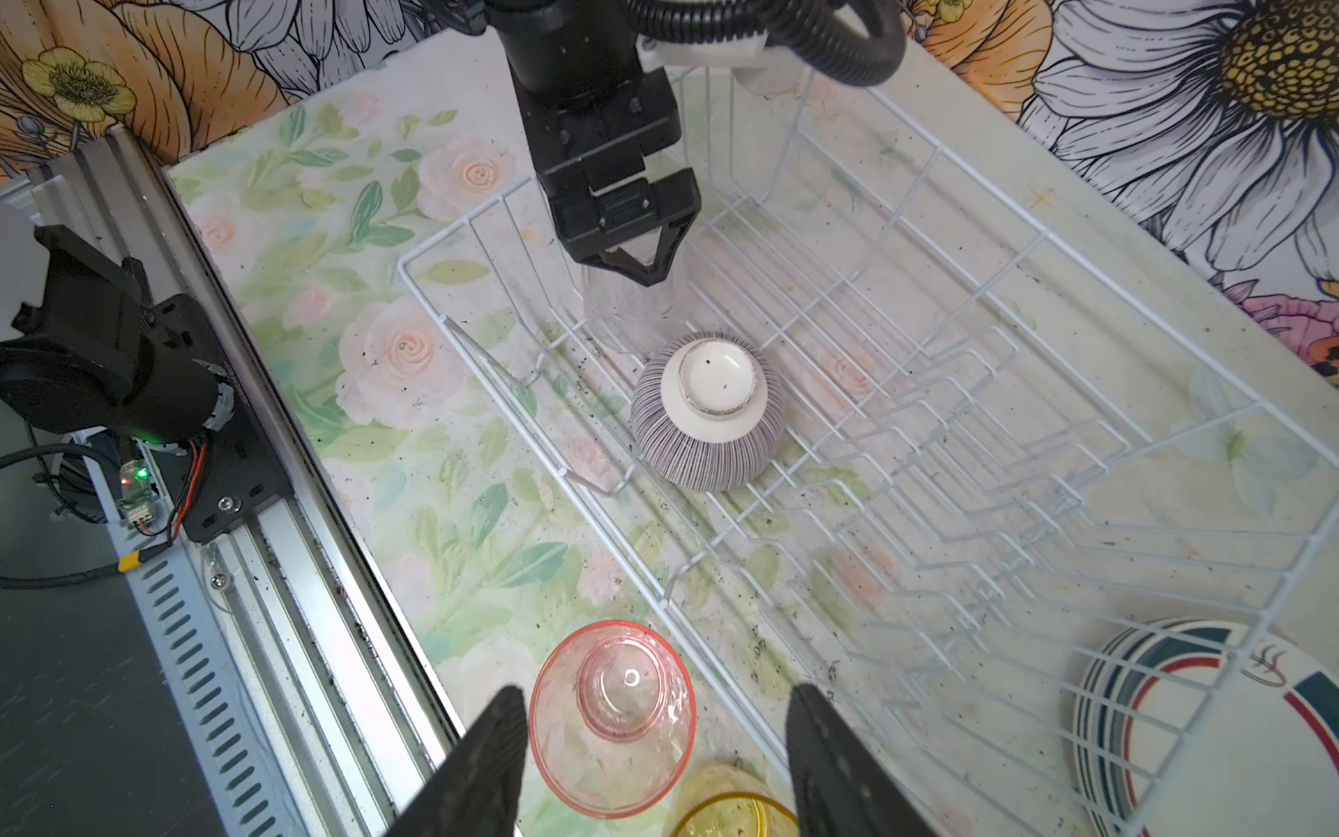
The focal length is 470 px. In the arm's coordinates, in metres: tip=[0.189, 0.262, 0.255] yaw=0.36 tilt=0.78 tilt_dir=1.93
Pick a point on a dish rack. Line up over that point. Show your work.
Dish rack: at (992, 503)
Going straight down, the gripper lands at: (650, 638)
Offset right in the picture: about 0.263 m
Offset up in the picture: about 0.089 m
Picture right, in the arm's axes = (cos(yaw), sin(yaw)) = (cos(0.36), sin(0.36)) = (0.936, 0.352)
Picture up, in the arm's axes = (-sin(yaw), cos(yaw)) = (-0.352, 0.936)
Move = offset right * picture right + offset up * picture up = 0.263 * (0.936, 0.352) + 0.089 * (-0.352, 0.936) = (0.215, 0.176) m
New position = tip + move = (0.189, 0.262) + (0.215, 0.176) = (0.404, 0.438) m
Distance to move = sqrt(0.215^2 + 0.176^2) = 0.278 m
Lined up already (within 0.02 m)? 0.278 >= 0.02, so no
